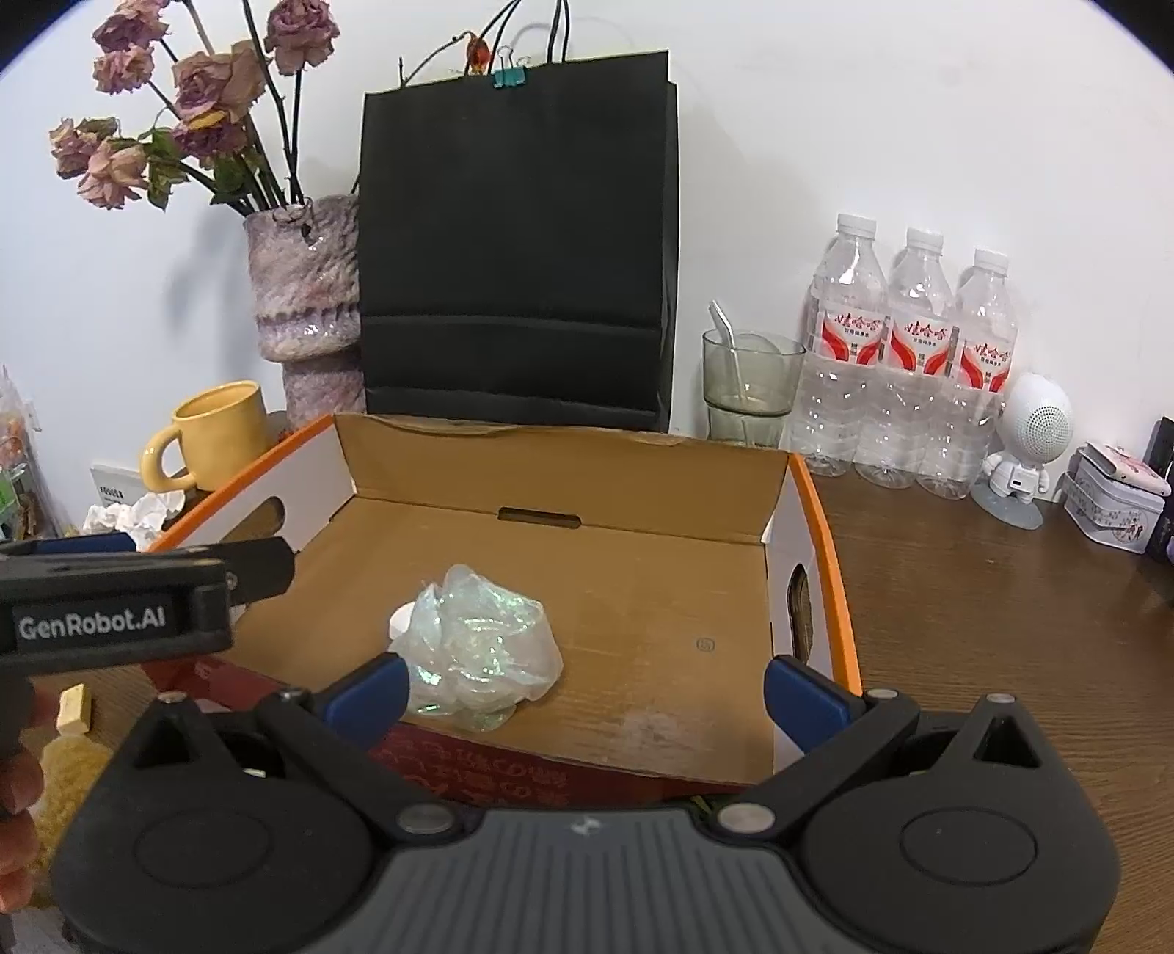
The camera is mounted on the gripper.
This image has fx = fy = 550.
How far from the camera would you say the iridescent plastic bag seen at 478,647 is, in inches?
8.3 inches
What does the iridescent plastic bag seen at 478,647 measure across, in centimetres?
6.6 centimetres
